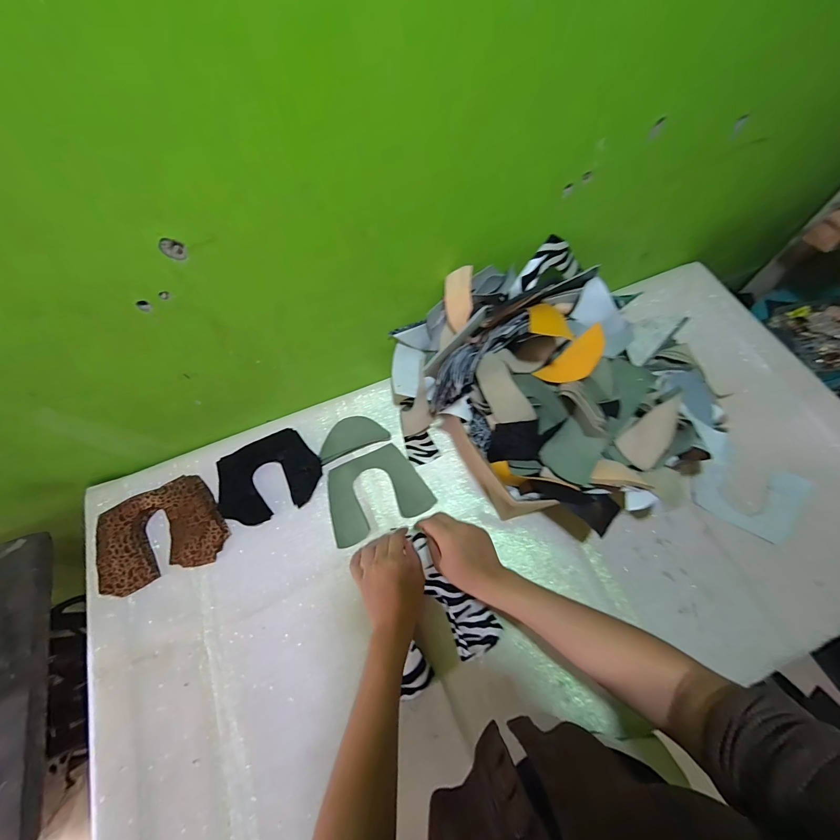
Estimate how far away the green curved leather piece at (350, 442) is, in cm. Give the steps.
Edges: (319, 458), (388, 431)
True size ≈ 12.4 cm
Size in the image = √((388 - 319)² + (458 - 431)²) = 74 px
Focal length ≈ 360 px
Depth = focal length × true size / size in the image = 360 × 12.4 / 74 = 60.3 cm
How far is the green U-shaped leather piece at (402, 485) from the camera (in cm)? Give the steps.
Edges: (335, 543), (435, 497)
True size ≈ 17.6 cm
Size in the image = √((435 - 335)² + (543 - 497)²) = 110 px
Depth = focal length × true size / size in the image = 360 × 17.6 / 110 = 57.6 cm
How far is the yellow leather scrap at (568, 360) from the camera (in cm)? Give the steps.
Edges: (539, 378), (599, 325)
True size ≈ 10.8 cm
Size in the image = √((599 - 539)² + (378 - 325)²) = 80 px
Depth = focal length × true size / size in the image = 360 × 10.8 / 80 = 48.6 cm
